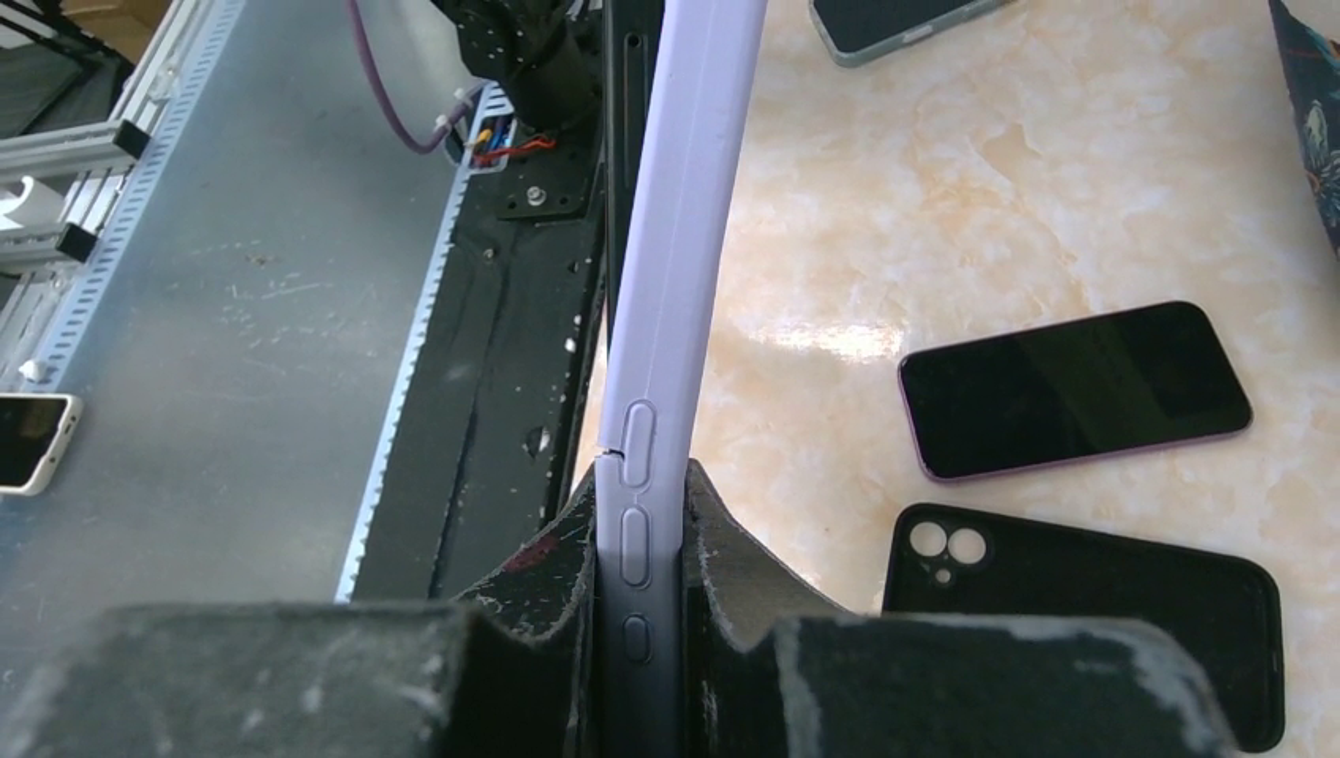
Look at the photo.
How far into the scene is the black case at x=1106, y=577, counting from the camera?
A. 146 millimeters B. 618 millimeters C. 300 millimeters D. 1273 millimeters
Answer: C
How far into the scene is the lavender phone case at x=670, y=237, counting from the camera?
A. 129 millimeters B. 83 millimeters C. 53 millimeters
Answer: B
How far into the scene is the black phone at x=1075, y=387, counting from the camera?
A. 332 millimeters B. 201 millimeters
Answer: A
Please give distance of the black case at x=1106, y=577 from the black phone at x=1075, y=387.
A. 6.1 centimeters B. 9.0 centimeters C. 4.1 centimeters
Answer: B
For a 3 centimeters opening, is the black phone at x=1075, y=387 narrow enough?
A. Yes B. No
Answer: B
